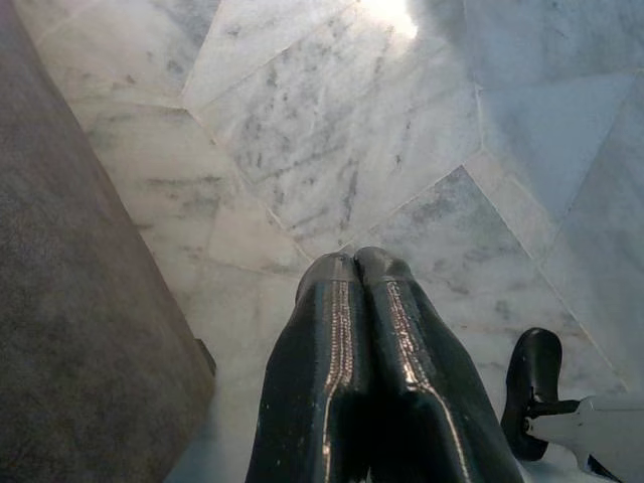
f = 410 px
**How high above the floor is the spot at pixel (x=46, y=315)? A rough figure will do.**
Approx. 41 cm

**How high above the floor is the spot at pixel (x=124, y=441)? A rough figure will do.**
Approx. 40 cm

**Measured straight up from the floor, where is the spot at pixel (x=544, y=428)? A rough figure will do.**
Approx. 8 cm

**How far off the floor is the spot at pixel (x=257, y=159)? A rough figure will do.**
Approx. 0 cm

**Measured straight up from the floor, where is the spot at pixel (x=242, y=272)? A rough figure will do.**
Approx. 0 cm

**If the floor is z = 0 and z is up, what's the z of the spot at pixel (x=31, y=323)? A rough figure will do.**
Approx. 43 cm

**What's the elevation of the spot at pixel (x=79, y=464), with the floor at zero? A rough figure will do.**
Approx. 44 cm

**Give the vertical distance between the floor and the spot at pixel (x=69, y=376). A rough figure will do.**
Approx. 42 cm

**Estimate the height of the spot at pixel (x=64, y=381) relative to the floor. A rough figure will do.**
Approx. 42 cm

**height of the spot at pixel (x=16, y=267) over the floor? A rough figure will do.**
Approx. 41 cm

